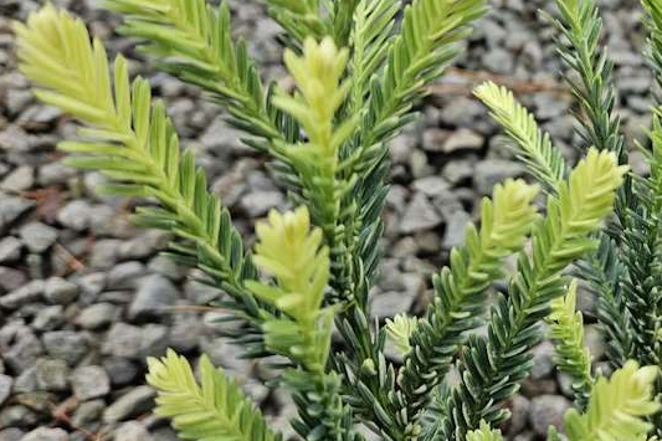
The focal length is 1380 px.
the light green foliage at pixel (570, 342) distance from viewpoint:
38.4 cm
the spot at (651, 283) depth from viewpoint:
39.2 cm
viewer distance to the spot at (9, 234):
63.2 cm
